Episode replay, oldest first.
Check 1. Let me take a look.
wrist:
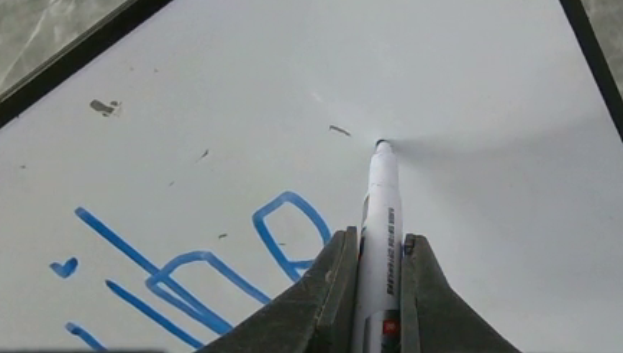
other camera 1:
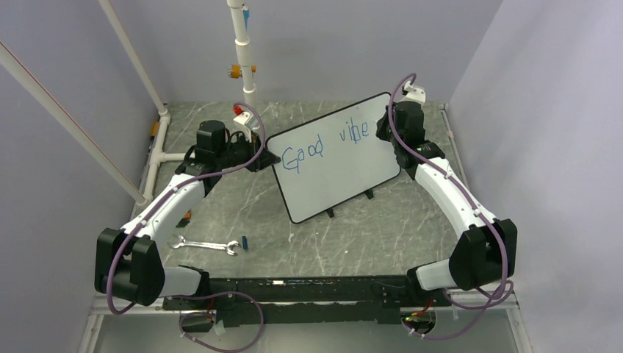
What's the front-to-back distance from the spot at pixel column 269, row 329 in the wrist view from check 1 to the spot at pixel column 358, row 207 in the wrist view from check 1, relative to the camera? 10.4 cm
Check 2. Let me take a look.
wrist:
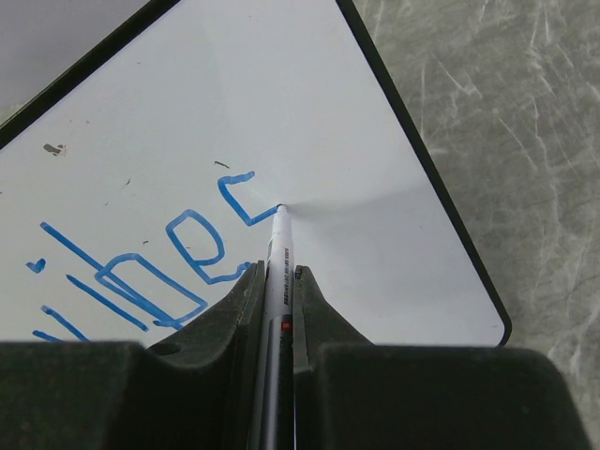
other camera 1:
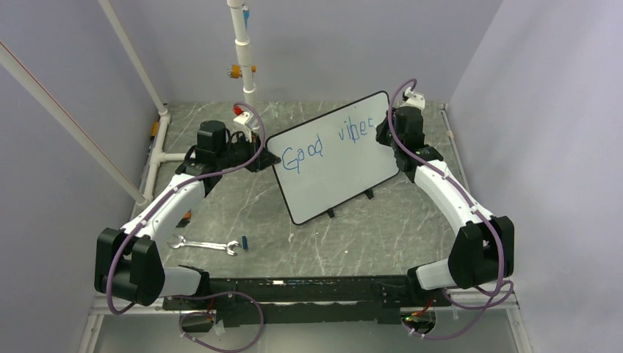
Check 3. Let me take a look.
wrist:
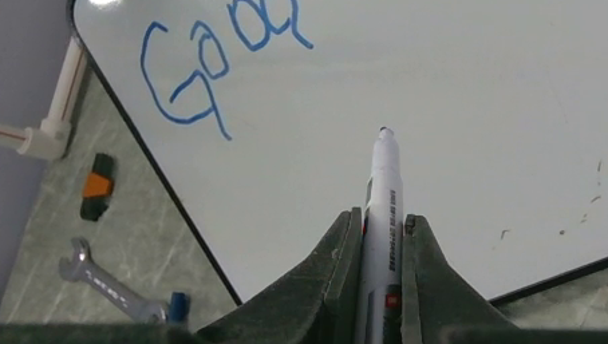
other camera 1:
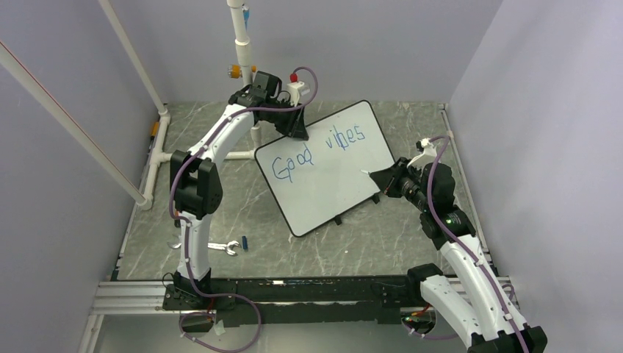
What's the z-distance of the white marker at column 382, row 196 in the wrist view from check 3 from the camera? 14.5 cm
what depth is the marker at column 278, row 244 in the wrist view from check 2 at 15.0 cm
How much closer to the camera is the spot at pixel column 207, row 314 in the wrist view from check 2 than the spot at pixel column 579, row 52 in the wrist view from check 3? 17.1 cm
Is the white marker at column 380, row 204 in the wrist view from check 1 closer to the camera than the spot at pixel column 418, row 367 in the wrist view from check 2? nope
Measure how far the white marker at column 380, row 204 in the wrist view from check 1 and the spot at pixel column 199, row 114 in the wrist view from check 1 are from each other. 6.2 cm
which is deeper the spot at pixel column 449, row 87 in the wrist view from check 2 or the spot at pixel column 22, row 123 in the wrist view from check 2 the spot at pixel column 449, row 87 in the wrist view from check 2
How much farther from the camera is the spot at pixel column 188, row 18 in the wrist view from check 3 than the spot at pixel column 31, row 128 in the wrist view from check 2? 24.8 cm
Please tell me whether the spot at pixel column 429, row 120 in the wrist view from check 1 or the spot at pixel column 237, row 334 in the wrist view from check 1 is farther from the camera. the spot at pixel column 429, row 120 in the wrist view from check 1
